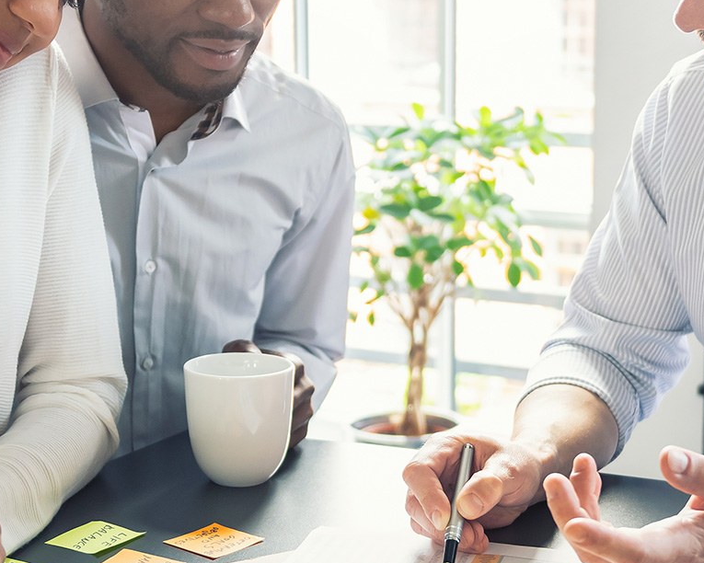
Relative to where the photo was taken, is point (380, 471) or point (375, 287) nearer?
point (380, 471)

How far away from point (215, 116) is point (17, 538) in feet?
2.33

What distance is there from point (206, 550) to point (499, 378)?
6.74ft

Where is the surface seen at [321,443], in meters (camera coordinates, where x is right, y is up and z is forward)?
(-0.03, -0.19, 1.19)

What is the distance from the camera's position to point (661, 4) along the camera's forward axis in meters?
2.25

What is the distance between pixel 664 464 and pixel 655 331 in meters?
0.63

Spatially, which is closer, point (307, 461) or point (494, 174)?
point (307, 461)

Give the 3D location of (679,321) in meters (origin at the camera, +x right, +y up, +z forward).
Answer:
(0.45, -0.06, 1.36)

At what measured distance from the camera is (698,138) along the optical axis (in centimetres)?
132

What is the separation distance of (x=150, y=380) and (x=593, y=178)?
1.36m

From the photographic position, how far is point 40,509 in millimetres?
960

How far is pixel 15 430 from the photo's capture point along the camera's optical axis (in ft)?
3.40

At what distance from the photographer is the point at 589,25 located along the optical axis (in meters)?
2.61

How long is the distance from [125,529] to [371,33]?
217 centimetres

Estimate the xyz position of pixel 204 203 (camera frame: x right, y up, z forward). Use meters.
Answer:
(-0.21, 0.11, 1.45)

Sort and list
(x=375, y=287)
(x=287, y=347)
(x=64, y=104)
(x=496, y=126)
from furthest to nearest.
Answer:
(x=375, y=287)
(x=496, y=126)
(x=287, y=347)
(x=64, y=104)

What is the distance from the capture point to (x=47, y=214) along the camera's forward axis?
1144 mm

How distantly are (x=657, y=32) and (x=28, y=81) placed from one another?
5.16 ft

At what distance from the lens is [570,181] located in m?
2.72

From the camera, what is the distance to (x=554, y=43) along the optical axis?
8.73ft

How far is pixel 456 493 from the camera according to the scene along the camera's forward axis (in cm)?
91

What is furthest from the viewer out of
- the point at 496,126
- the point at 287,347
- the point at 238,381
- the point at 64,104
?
the point at 496,126

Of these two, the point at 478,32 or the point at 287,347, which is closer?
the point at 287,347
